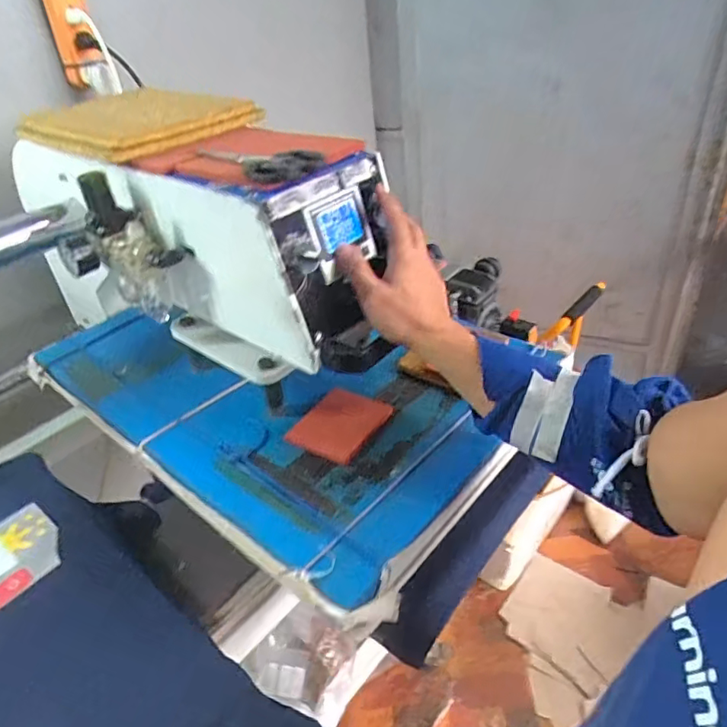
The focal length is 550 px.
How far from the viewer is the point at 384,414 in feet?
1.953

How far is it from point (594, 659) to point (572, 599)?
0.158 m

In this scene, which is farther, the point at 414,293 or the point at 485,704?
the point at 485,704

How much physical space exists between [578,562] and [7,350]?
154.8 cm

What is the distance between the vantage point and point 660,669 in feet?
0.883

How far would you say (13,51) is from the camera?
3.036 ft

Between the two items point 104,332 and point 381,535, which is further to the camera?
point 104,332

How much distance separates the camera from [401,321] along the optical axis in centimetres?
48.7

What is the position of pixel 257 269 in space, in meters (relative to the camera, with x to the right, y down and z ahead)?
(-0.096, -0.085, 0.494)

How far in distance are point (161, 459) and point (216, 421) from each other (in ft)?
0.233

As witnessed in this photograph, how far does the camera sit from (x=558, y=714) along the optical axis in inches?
49.94

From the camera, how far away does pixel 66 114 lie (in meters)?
0.671

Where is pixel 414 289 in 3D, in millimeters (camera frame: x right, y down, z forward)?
(47, -68, 502)

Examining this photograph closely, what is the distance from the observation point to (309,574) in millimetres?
448

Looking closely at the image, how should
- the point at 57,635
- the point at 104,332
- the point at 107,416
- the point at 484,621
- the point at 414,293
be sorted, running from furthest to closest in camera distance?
1. the point at 484,621
2. the point at 104,332
3. the point at 107,416
4. the point at 57,635
5. the point at 414,293

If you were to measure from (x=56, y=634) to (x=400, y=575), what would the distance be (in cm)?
38.0

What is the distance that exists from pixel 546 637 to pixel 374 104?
5.128 ft

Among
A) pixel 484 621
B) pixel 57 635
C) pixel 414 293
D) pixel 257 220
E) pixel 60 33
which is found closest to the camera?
pixel 257 220

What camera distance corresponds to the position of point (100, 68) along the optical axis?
0.902 metres

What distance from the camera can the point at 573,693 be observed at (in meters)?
1.293

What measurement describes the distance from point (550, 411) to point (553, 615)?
1.227 meters

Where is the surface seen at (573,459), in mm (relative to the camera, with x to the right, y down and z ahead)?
(167, 76, 434)

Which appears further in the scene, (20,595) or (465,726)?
(465,726)
